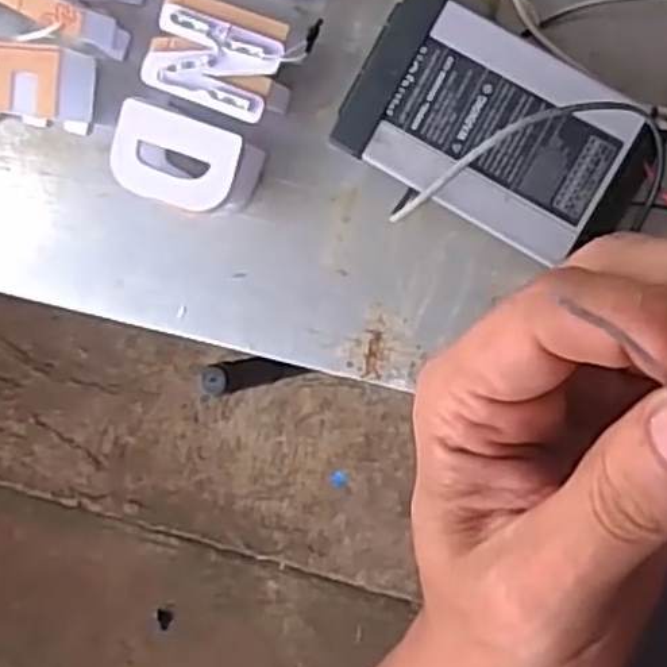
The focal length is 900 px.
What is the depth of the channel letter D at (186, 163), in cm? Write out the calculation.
Edge pixels: (112, 137), (256, 186)
Actual size: about 9.8 cm
Apparent size = sqrt((256 - 112)^2 + (186 - 137)^2) = 152 px
Distance from the camera = focal length * actual size / apparent size = 900 * 9.8 / 152 = 58.0 cm
